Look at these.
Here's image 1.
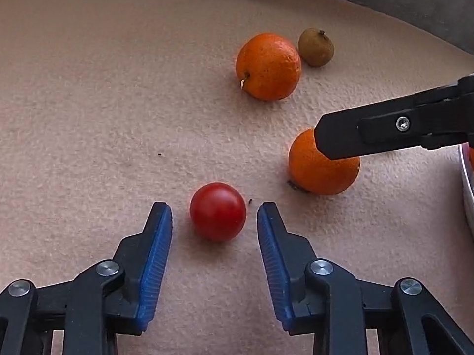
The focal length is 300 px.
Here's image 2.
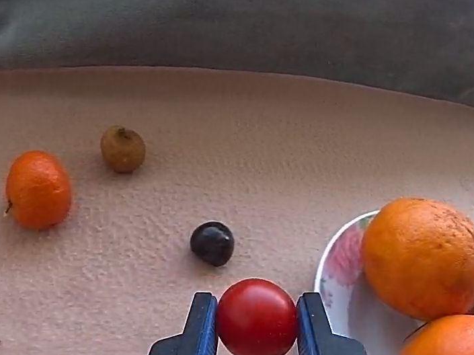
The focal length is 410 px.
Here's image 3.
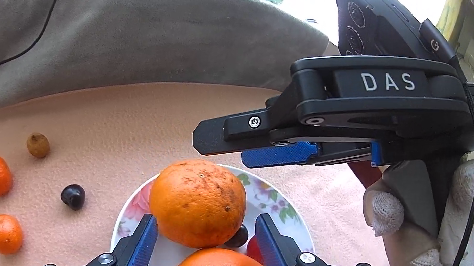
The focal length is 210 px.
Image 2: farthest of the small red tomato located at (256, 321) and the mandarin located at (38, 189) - the mandarin
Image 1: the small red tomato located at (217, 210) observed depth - 11.7 cm
